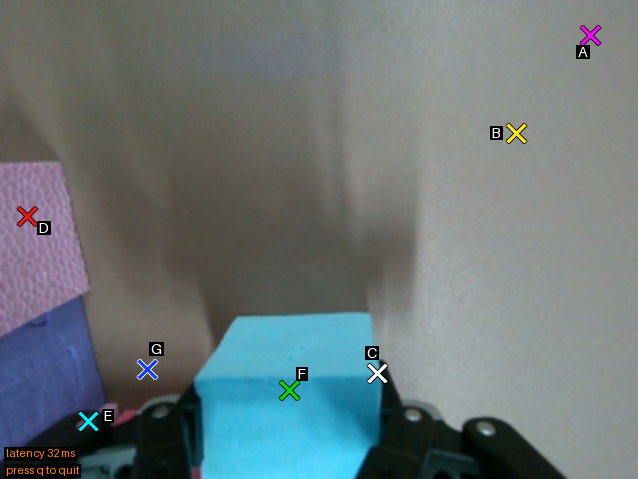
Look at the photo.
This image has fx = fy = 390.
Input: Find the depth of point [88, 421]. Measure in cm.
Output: 10.8 centimeters
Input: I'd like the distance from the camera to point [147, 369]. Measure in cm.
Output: 18.6 centimeters
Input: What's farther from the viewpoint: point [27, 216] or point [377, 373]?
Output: point [27, 216]
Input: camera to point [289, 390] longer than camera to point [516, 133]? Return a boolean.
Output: false
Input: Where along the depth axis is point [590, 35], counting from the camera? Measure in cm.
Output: 14.2 centimeters
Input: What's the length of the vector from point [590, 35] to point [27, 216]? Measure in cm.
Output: 22.2 centimeters
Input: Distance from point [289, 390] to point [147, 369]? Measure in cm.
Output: 10.2 centimeters
